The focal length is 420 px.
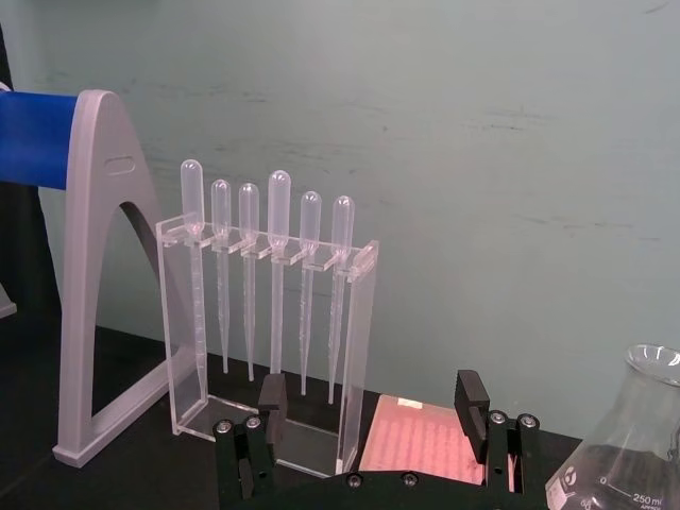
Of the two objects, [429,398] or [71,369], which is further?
[429,398]

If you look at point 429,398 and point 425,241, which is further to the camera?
point 429,398

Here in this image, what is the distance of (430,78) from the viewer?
59.2cm

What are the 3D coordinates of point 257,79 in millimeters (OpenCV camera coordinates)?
(-128, -279, 657)

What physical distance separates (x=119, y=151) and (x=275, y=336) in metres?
0.180

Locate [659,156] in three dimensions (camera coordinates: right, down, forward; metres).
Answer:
(0.426, -0.132, 0.552)

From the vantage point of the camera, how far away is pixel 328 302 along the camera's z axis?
29.99 inches

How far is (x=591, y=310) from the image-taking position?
63.8cm

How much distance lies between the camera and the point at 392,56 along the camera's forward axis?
597 millimetres

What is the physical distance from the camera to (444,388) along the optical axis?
74.9cm

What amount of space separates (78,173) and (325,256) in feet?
0.591

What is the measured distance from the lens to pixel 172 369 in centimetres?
33.7

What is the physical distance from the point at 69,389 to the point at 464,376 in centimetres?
29.3

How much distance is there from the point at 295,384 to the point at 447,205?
364 mm

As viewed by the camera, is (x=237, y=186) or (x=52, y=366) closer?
(x=52, y=366)

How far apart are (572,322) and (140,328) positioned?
2.729 ft

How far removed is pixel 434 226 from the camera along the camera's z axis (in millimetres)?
659

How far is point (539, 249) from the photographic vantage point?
628mm

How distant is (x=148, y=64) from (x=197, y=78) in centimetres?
9.4

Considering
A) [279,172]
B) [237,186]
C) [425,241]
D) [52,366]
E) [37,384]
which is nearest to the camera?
[279,172]

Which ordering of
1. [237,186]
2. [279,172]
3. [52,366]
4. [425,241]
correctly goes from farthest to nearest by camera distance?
1. [237,186]
2. [425,241]
3. [52,366]
4. [279,172]

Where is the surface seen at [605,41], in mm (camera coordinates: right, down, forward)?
(337, -271, 525)

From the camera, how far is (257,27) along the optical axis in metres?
0.632
